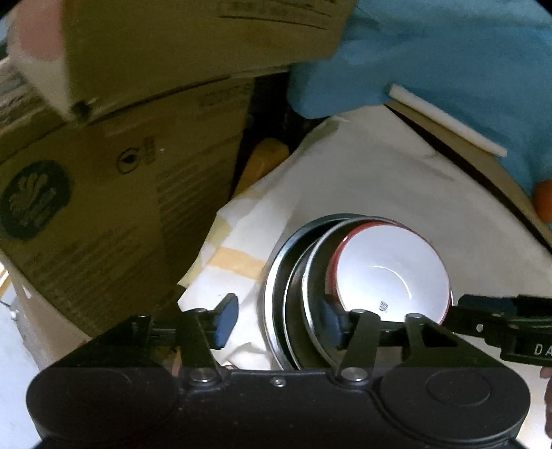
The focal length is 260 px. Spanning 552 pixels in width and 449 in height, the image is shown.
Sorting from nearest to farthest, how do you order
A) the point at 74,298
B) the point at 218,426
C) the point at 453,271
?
1. the point at 218,426
2. the point at 74,298
3. the point at 453,271

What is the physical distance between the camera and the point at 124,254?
0.15 metres

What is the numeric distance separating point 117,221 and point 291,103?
0.610 ft

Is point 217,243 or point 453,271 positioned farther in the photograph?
point 453,271

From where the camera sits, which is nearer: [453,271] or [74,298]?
[74,298]

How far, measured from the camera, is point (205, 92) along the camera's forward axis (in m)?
0.13

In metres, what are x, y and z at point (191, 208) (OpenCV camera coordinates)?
(-0.069, -0.026, 0.199)

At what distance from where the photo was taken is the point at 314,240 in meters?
0.19

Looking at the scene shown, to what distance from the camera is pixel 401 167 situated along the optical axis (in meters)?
0.31

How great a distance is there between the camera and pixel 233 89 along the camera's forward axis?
5.71 inches

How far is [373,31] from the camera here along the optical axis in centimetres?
13.0

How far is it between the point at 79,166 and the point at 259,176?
0.538ft

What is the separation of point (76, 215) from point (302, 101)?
0.20 meters

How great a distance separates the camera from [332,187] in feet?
0.84

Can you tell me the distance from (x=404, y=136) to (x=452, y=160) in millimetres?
98

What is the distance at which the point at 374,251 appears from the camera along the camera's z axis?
0.550ft

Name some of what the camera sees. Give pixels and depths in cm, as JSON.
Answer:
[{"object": "white stick", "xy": [449, 121], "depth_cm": 26.7}, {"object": "blue cloth", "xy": [431, 55], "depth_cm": 21.5}, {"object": "white table", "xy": [380, 180], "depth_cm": 29.4}, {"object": "red-rimmed white bowl", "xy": [390, 273], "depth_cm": 16.1}]

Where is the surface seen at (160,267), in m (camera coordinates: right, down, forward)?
(-0.101, 0.023, 0.207)
